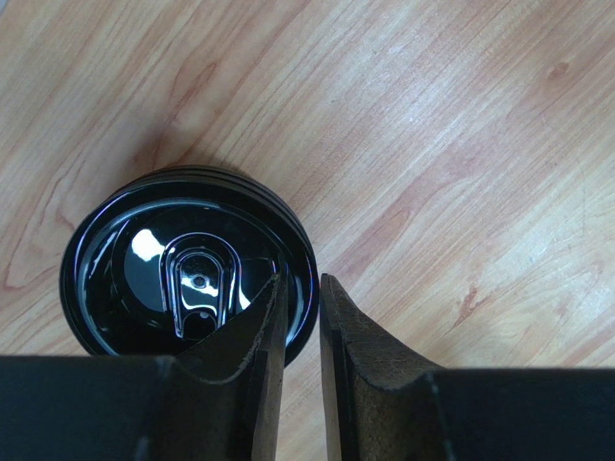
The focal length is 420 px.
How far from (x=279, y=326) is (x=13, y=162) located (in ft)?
0.419

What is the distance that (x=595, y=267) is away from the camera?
0.688 ft

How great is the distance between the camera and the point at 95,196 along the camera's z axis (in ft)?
0.547

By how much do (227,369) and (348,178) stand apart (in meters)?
0.121

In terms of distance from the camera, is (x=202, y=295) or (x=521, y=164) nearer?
(x=202, y=295)

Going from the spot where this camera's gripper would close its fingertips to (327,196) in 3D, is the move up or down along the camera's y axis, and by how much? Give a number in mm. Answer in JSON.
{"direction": "up", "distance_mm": 35}

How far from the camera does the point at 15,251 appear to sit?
171 mm

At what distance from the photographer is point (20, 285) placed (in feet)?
0.577

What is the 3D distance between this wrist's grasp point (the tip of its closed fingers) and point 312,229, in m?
0.040

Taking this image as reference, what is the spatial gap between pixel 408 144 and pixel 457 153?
0.023m

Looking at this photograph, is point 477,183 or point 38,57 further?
point 477,183

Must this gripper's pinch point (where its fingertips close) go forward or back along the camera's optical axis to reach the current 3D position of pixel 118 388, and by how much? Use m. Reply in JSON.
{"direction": "back", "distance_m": 0.117}

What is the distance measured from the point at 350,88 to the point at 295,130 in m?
0.027

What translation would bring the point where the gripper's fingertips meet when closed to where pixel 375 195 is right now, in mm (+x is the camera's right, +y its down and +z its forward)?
(31, -35, 32)

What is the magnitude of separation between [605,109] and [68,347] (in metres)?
0.262

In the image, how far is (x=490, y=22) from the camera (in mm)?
161

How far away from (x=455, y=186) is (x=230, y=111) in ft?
0.333

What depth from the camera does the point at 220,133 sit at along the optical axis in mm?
164

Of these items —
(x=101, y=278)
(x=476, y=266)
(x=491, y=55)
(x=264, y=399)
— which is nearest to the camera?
(x=264, y=399)

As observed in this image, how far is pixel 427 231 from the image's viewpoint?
0.626 ft

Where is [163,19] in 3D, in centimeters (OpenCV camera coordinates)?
(-5.1, -7.5, 14.7)

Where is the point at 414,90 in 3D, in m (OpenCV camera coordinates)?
(0.043, -0.056, 0.167)

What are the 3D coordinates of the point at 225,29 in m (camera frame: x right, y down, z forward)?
(-0.030, -0.073, 0.151)

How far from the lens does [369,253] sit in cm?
19.1

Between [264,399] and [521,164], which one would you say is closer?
[264,399]

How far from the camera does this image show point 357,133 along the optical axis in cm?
17.1

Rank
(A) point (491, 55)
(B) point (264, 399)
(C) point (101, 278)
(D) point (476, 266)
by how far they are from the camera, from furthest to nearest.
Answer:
(D) point (476, 266) → (A) point (491, 55) → (C) point (101, 278) → (B) point (264, 399)
